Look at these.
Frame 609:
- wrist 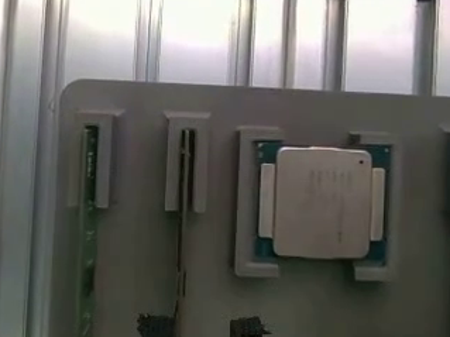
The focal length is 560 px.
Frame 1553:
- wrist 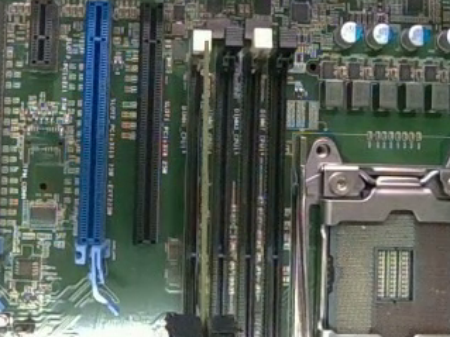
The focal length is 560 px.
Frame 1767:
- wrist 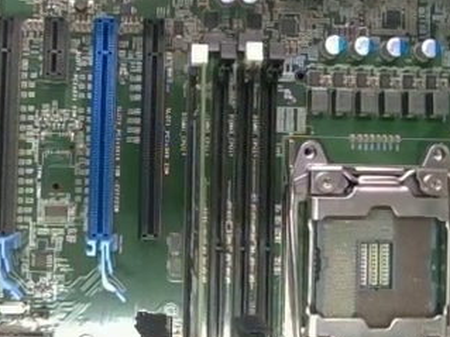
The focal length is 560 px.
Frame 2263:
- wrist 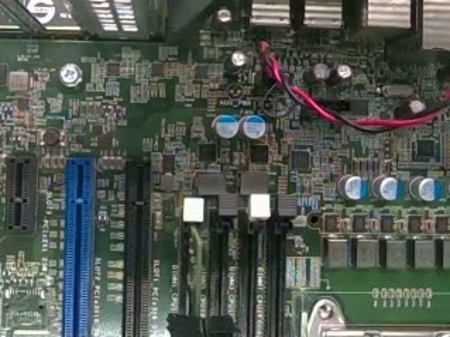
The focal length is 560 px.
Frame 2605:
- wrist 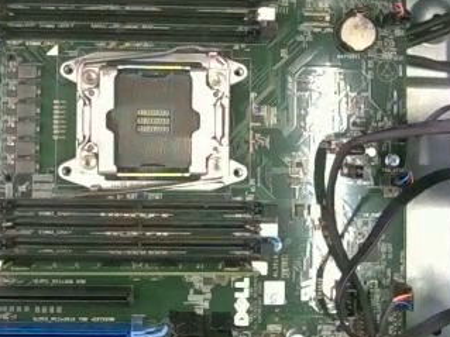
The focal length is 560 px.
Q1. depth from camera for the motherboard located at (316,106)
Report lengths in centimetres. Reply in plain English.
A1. It's about 31.7cm away.

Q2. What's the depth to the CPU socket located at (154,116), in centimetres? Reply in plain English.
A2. The camera is 30.4cm from the CPU socket located at (154,116).

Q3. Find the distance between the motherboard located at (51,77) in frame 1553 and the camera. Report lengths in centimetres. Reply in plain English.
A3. I'd estimate 20.7cm.

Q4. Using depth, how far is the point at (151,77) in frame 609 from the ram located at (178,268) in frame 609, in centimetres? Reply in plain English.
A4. Best guess: 8.0cm.

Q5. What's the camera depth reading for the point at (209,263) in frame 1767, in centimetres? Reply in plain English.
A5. Depth: 23.7cm.

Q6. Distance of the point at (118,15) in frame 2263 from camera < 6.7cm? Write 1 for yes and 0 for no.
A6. 0

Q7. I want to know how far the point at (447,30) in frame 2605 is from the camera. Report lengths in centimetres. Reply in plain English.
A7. Approximately 33.9cm.

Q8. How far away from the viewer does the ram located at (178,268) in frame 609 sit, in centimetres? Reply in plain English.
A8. Approximately 22.7cm.

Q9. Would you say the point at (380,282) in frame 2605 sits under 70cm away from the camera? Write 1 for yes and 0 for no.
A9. 1

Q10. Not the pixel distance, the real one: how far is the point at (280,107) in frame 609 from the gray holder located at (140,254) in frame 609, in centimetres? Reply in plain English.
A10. It's about 8.3cm.

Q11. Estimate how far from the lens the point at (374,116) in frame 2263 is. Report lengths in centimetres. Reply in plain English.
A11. Its depth is about 20.7cm.

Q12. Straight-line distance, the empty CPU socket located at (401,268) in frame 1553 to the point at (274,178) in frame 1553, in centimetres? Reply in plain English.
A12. I get 6.0cm.

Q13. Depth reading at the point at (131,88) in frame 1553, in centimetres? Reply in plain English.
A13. It's about 21.1cm away.

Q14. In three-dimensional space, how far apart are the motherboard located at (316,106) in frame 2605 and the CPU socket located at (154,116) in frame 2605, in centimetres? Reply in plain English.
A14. Just about 9.2cm.

